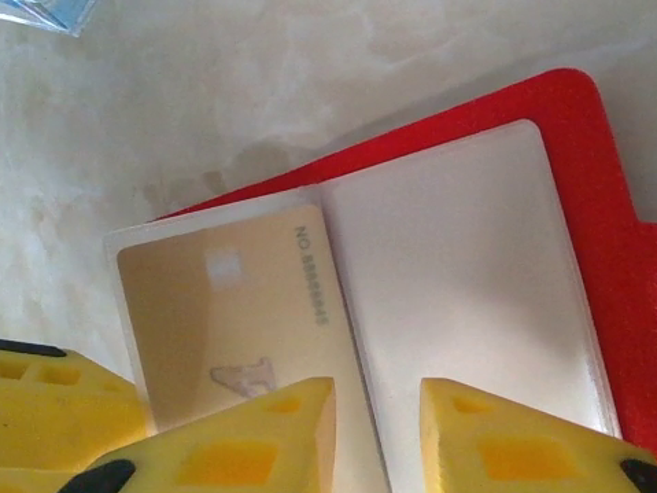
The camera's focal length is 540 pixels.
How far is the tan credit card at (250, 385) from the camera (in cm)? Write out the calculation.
Real size ≈ 5.4 cm
Endpoints: (153, 409), (357, 359)
Apparent size = √((357 - 153)² + (409 - 359)²) = 210 px
Distance from the camera = focal length · real size / apparent size = 540 · 5.4 / 210 = 13.9 cm
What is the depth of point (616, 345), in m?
0.102
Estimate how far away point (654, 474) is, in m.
0.061
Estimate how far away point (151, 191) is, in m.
0.192
